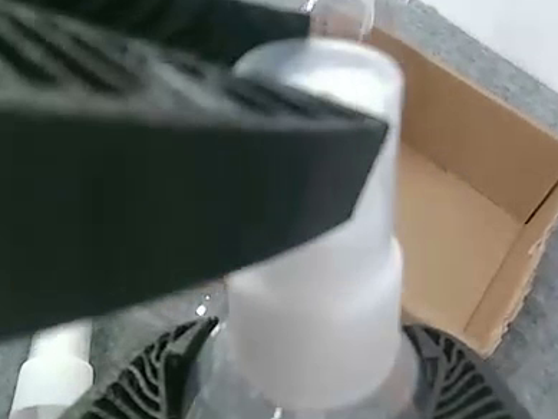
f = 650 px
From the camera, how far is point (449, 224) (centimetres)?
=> about 35 centimeters
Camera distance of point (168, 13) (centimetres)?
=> about 8 centimeters
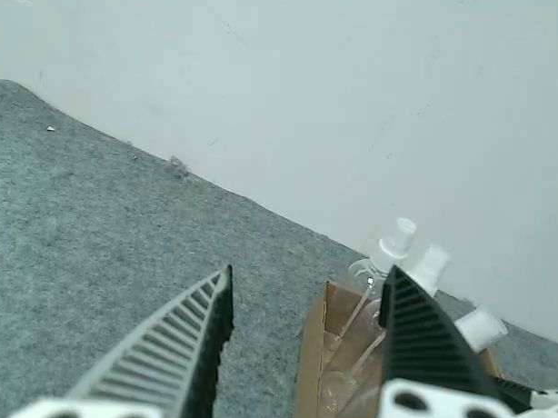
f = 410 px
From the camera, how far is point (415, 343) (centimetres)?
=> about 9 centimeters
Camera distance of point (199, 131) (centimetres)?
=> about 62 centimeters
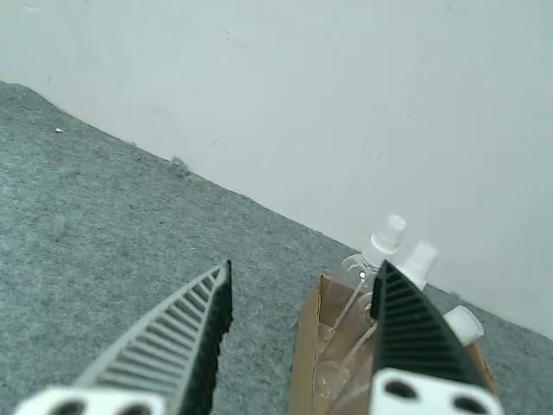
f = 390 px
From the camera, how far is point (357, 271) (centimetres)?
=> about 36 centimeters
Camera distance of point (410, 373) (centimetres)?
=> about 8 centimeters
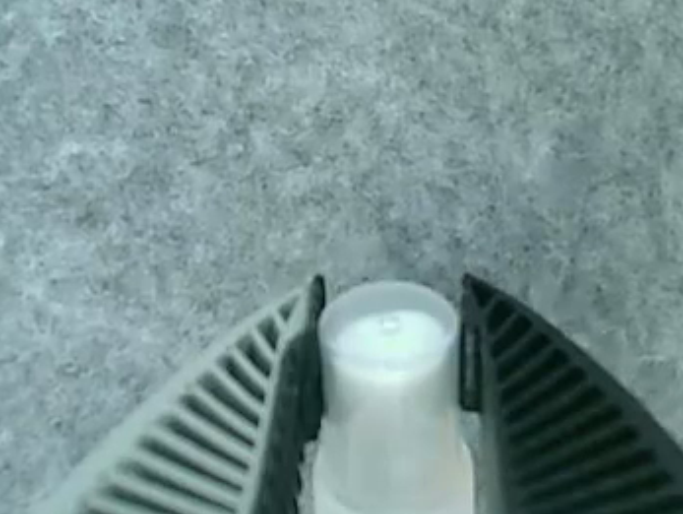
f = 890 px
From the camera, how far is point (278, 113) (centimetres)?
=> about 20 centimeters
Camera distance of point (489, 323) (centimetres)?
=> about 13 centimeters
